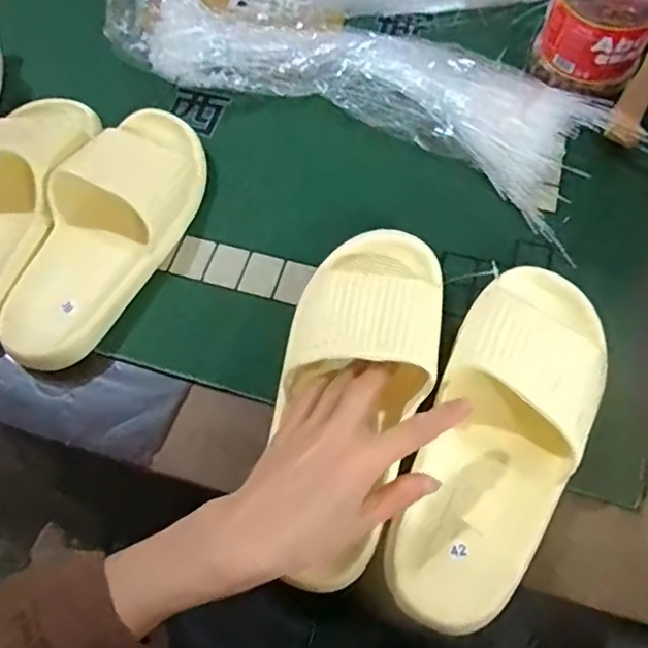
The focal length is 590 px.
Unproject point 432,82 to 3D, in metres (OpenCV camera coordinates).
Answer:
(0.097, -0.217, 0.534)

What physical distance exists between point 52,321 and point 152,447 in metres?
0.127

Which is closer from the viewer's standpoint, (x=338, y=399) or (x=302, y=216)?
(x=338, y=399)

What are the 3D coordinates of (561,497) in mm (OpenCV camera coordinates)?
(161, 118, 402)

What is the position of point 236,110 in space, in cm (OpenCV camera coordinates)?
(-8.5, -20.7, 56.9)

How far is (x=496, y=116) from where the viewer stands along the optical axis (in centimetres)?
52.4

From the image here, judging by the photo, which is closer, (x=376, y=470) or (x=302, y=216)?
(x=376, y=470)

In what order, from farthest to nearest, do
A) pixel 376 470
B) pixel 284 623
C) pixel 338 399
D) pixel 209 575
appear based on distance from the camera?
pixel 284 623 > pixel 338 399 > pixel 376 470 > pixel 209 575

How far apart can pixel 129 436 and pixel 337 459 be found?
0.185 meters

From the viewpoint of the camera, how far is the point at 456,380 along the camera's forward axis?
1.307ft

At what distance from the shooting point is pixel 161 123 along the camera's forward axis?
52.8 centimetres

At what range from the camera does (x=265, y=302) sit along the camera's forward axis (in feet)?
1.601

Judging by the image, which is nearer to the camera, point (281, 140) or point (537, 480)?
point (537, 480)

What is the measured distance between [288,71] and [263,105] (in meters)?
0.042

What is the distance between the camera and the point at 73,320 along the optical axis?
0.447m

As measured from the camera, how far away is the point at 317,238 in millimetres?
564

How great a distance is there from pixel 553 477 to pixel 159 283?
1.095ft

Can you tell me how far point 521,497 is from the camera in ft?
1.285

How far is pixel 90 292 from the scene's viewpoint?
45.8 centimetres

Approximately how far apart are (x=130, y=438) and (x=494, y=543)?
0.267 meters

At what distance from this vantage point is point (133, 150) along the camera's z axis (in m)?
0.498

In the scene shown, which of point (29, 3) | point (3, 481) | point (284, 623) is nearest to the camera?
point (284, 623)

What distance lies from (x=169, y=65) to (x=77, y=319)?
27.8cm
